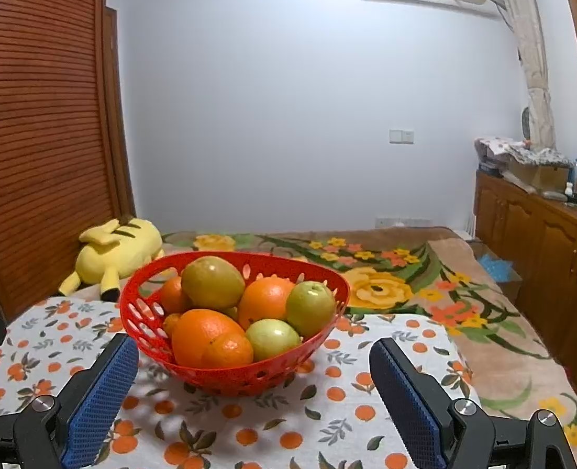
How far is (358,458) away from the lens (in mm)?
231

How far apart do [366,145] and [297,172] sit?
506 millimetres

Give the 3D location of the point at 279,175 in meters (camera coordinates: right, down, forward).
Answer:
(-0.056, -0.404, 2.190)

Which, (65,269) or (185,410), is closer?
(185,410)

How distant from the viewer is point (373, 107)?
6.449ft

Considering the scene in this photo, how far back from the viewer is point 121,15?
181.9 cm

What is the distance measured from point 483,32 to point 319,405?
2.52 m

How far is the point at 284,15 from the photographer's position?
5.868 ft

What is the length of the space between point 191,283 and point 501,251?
1975 millimetres

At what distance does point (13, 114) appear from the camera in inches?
25.98

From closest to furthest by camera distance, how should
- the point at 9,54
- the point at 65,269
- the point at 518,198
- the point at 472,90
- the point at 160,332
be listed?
the point at 160,332 → the point at 9,54 → the point at 65,269 → the point at 518,198 → the point at 472,90

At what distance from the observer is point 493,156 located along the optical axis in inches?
67.41

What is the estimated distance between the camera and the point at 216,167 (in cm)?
220.5

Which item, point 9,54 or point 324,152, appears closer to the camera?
point 9,54

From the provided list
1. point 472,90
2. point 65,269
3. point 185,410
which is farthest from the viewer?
point 472,90

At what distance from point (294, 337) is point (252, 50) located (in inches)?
82.66

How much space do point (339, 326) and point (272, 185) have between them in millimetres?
1863

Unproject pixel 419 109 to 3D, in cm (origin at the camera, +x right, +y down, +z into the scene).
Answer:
(89.0, -83.5, 192.8)

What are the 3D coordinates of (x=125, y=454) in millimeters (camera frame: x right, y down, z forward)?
(-146, 205, 220)

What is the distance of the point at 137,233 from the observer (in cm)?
115.5

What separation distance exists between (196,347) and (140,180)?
232.8cm

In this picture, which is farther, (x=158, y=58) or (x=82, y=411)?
(x=158, y=58)

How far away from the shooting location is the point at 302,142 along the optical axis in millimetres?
2094
